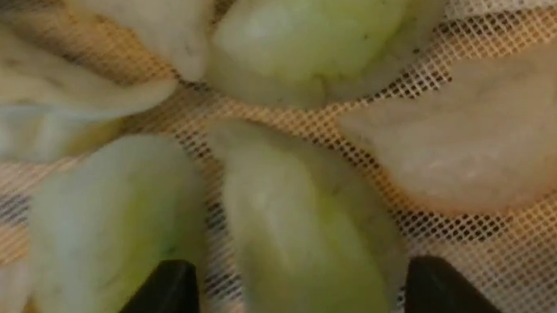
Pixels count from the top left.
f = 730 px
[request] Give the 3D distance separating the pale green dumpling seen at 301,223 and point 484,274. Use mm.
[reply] ~41 millimeters
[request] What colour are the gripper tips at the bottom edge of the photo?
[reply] The gripper tips are black.
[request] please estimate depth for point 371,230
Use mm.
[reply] ~123 millimeters
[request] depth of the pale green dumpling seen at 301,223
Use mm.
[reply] ~116 millimeters
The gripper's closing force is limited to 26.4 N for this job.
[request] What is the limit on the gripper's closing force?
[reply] The closing force is limited to 26.4 N.
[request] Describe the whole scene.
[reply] Several plump, pale dumplings lie spread out on a mesh-like surface, some with a green tint and others more whitish. The view is close up and a little blurry, with two dark gripper tips showing at the bottom edge.
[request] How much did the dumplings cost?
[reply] The photo can't show what the dumplings cost, so I can't tell.
